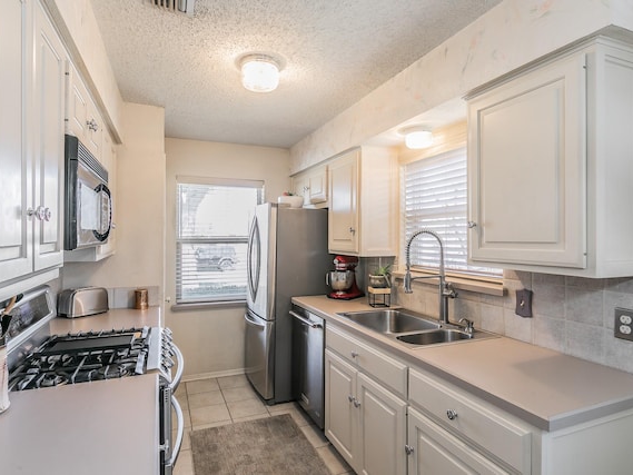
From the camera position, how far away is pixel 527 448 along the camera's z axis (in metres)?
1.17

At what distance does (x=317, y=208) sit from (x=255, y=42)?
69.2 inches

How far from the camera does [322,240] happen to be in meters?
3.35

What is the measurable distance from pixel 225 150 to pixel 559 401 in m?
3.54

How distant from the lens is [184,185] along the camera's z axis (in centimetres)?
380

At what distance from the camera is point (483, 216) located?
170 centimetres

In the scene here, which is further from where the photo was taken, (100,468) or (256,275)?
(256,275)

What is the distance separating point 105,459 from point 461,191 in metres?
2.20

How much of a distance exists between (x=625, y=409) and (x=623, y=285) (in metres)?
0.46

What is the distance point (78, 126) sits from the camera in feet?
4.93

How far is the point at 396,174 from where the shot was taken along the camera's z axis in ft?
9.60

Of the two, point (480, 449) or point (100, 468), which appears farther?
point (480, 449)

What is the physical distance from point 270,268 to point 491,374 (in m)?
2.03

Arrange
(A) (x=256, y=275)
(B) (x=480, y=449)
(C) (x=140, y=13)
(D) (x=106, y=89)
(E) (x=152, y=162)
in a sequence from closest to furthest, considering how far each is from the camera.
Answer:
(B) (x=480, y=449)
(C) (x=140, y=13)
(D) (x=106, y=89)
(E) (x=152, y=162)
(A) (x=256, y=275)

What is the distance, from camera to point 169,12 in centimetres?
170

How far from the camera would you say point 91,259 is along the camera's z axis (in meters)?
2.02

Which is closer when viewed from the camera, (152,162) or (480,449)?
(480,449)

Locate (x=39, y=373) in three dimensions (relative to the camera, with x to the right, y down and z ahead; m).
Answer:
(-1.07, 0.52, 1.43)

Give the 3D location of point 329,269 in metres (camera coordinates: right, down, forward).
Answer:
(0.12, 0.29, 3.37)

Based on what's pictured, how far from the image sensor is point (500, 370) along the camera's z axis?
1479 mm

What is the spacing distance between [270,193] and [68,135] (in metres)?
2.86

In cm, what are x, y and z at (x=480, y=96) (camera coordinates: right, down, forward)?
(74, -64, 172)

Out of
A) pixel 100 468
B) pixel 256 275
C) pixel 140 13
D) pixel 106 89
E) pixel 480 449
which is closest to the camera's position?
pixel 100 468
